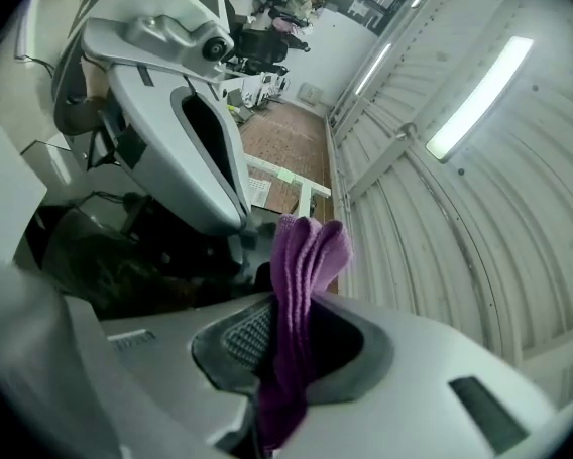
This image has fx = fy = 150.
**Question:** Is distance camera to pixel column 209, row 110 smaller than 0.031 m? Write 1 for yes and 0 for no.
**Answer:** 0

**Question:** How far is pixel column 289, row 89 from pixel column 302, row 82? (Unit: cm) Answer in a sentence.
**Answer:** Pixel column 289, row 89 and pixel column 302, row 82 are 43.4 cm apart.

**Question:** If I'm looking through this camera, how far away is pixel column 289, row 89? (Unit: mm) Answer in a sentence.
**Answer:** The z-distance from the camera to pixel column 289, row 89 is 3381 mm.

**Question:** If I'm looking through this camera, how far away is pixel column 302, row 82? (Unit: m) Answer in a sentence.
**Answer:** From the lens, pixel column 302, row 82 is about 3.165 m away.

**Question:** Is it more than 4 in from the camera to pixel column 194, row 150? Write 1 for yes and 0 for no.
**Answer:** 0

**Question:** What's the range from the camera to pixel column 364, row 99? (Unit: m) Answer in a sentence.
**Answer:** Pixel column 364, row 99 has a depth from the camera of 2.163 m.

